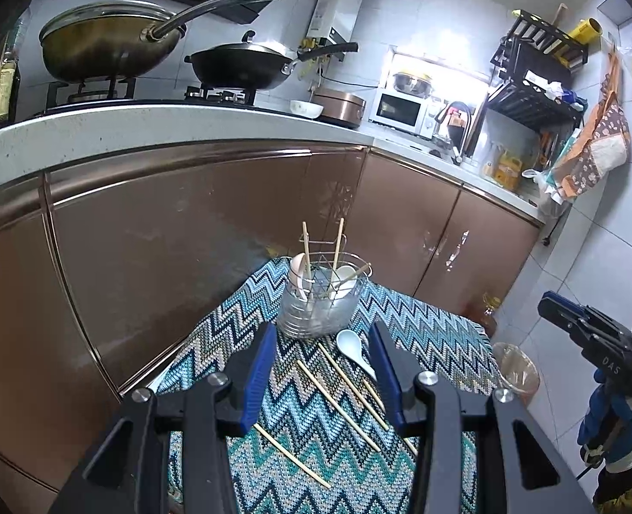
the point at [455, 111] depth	124.3 cm
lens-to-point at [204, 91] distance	61.5 cm
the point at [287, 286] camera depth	40.8 cm
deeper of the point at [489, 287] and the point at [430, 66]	the point at [430, 66]
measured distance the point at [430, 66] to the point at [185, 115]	169.9 cm
